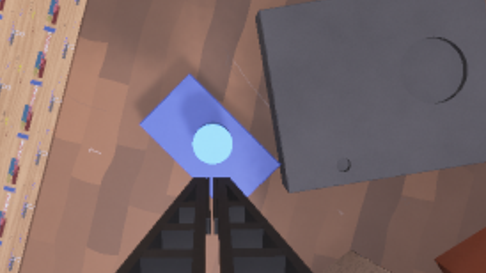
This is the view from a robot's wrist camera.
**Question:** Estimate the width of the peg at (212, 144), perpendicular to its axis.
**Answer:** 0.02 meters

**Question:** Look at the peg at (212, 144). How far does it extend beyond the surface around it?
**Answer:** 0.02 meters

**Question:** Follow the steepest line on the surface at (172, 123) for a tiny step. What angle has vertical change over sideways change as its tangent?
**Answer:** 0 deg

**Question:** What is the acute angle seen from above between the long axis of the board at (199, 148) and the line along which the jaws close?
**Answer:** 46 deg

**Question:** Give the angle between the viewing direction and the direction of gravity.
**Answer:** 7 deg

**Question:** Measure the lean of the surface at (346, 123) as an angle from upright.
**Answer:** 90 deg

